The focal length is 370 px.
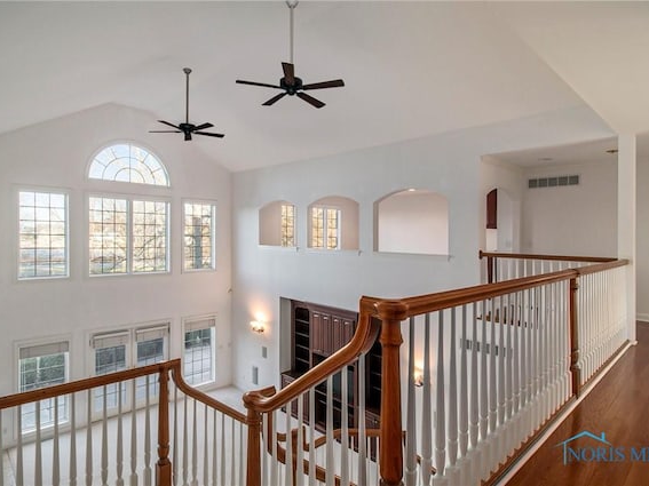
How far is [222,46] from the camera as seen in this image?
4.94 metres

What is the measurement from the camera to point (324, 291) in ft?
25.6

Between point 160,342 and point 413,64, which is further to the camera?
point 160,342

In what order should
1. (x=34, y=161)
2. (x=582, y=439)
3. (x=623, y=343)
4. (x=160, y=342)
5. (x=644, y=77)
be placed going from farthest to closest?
(x=160, y=342) > (x=34, y=161) > (x=623, y=343) > (x=644, y=77) > (x=582, y=439)

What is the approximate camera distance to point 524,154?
567cm

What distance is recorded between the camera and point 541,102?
194 inches

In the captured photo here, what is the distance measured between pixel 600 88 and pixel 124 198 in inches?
328

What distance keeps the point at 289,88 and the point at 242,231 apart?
241 inches

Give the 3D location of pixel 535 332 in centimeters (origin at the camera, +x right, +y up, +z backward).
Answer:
(122, -52, -219)

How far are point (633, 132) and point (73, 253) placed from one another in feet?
30.6

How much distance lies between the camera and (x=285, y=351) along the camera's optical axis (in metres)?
8.77

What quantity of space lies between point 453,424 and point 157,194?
845 centimetres

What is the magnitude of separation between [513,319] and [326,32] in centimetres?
405

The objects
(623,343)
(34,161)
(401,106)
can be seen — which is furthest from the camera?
(34,161)

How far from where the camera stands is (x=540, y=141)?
202 inches

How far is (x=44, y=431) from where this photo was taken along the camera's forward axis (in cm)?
692

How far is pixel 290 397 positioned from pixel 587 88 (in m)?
3.44

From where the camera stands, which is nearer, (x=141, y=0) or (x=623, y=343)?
(x=141, y=0)

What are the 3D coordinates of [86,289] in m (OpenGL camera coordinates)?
(-4.88, -0.96, -7.60)

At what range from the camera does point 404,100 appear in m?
5.51

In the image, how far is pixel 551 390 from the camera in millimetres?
2398

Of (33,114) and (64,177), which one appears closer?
(33,114)

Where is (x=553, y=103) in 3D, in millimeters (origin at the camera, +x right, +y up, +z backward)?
(2958, 1806, -4904)
